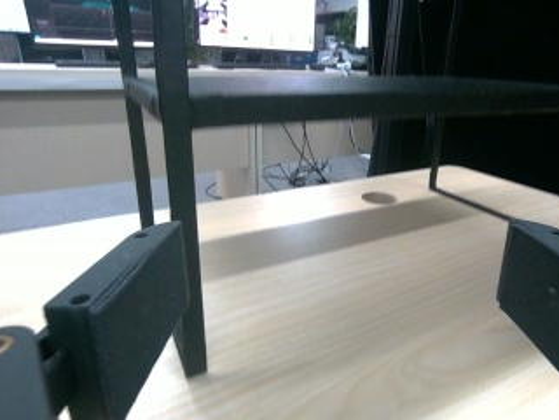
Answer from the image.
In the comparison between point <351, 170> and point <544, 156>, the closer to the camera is point <544, 156>.
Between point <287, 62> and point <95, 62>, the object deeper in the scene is point <287, 62>.
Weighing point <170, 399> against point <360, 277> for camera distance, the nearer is point <170, 399>.
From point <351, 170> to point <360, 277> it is one hundred sixty-five centimetres.
